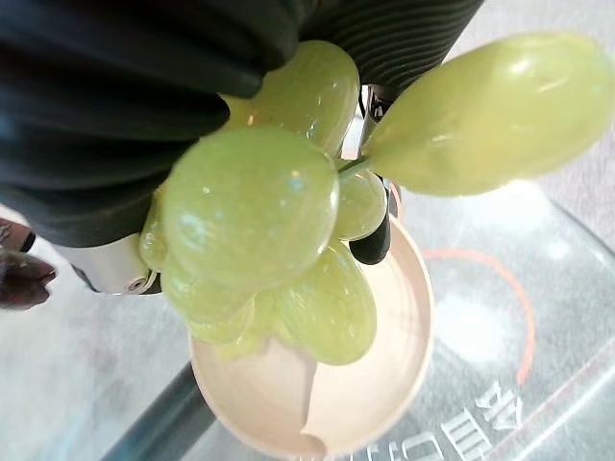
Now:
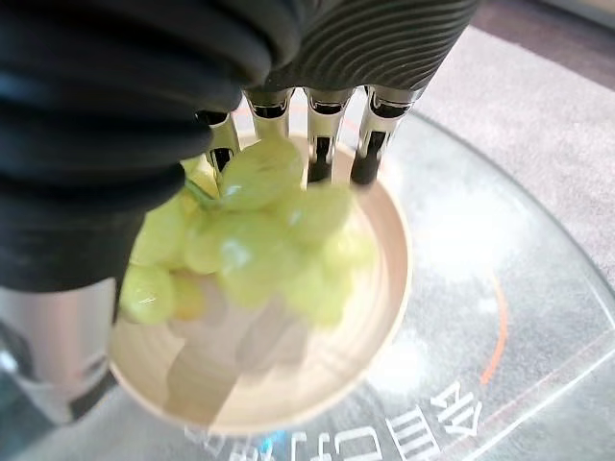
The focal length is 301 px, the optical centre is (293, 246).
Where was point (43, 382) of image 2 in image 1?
on the gripper
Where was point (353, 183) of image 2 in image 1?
moved
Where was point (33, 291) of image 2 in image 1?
on the gripper
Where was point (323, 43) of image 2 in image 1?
on the gripper
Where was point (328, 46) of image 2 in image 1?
on the gripper
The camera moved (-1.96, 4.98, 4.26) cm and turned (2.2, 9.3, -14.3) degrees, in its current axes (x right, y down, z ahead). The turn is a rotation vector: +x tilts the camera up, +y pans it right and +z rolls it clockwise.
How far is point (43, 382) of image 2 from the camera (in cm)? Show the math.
Match in image 1: it moves with the camera, so can't triangulate
Depth by eye ≈ 6.0 cm
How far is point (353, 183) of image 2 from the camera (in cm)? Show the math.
Match in image 1: it moved, so can't triangulate
Depth by eye ≈ 13.6 cm
